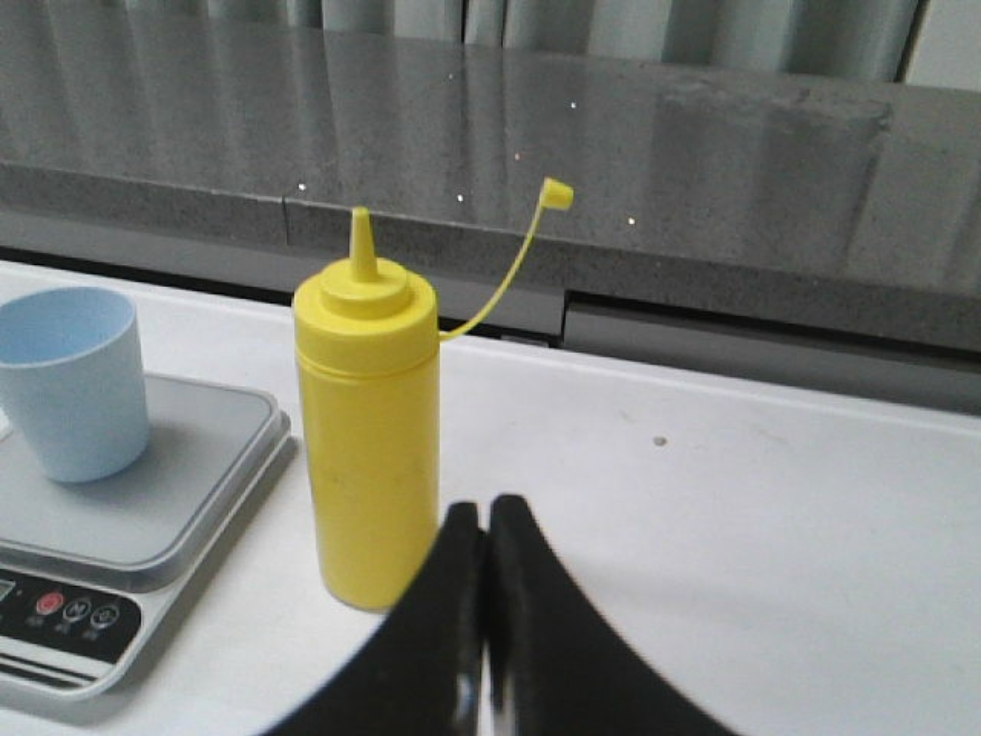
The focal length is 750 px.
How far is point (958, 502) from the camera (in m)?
0.465
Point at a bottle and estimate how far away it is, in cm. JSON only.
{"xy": [370, 431], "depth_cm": 32.8}
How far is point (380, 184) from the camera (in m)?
0.616
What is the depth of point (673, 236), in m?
0.549
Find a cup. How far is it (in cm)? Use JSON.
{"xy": [69, 385], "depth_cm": 35.5}
